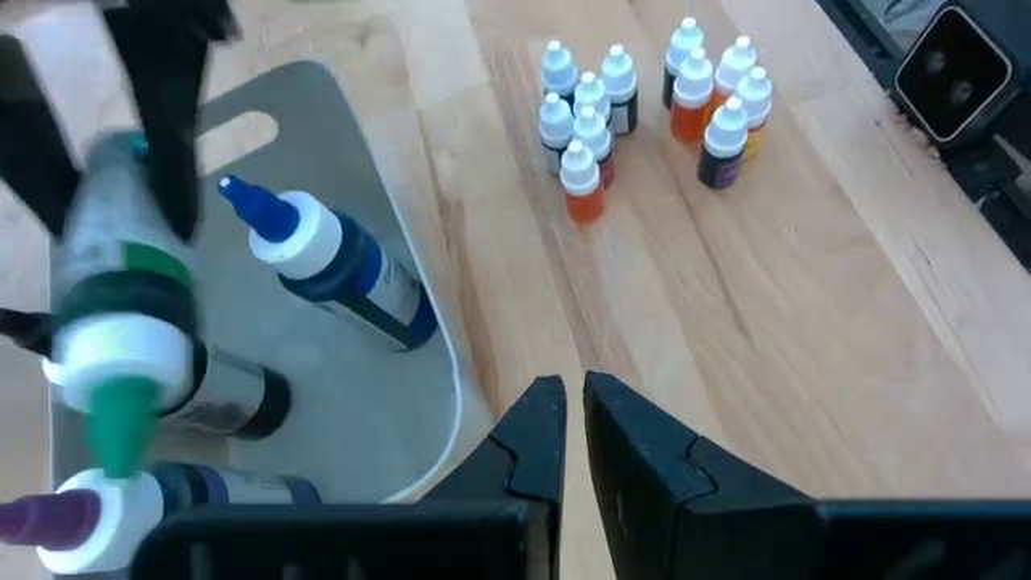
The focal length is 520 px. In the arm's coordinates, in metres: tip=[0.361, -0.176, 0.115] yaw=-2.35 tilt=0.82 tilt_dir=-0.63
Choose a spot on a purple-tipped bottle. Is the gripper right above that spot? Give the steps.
Purple-tipped bottle: at (49, 521)
Going straight down, the gripper lands at: (591, 467)
Offset right in the picture: about -0.138 m
Offset up in the picture: about -0.024 m
Picture right, in the arm's axes = (cos(yaw), sin(yaw)) = (cos(-2.35), sin(-2.35)) = (-0.703, -0.711)
Picture up, in the arm's axes = (-sin(yaw), cos(yaw)) = (0.711, -0.703)
Move = offset right * picture right + offset up * picture up = -0.138 * (-0.703, -0.711) + (-0.024) * (0.711, -0.703) = (0.080, 0.115) m
Target = tip + move = (0.361, -0.176) + (0.080, 0.115) = (0.441, -0.061) m
Length of the move = sqrt(0.080^2 + 0.115^2) = 0.140 m
Lined up (within 0.02 m)? 0.140 >= 0.02, so no
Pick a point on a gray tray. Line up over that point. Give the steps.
Gray tray: at (377, 434)
Going straight down, the gripper lands at: (591, 467)
Offset right in the picture: about -0.097 m
Offset up in the picture: about 0.017 m
Picture right, in the arm's axes = (cos(yaw), sin(yaw)) = (cos(-2.35), sin(-2.35)) = (-0.703, -0.711)
Picture up, in the arm's axes = (-sin(yaw), cos(yaw)) = (0.711, -0.703)
Move = offset right * picture right + offset up * picture up = -0.097 * (-0.703, -0.711) + 0.017 * (0.711, -0.703) = (0.080, 0.057) m
Target = tip + move = (0.361, -0.176) + (0.080, 0.057) = (0.441, -0.119) m
Length of the move = sqrt(0.080^2 + 0.057^2) = 0.098 m
Lined up before moving (within 0.02 m)? 0.098 >= 0.02, so no
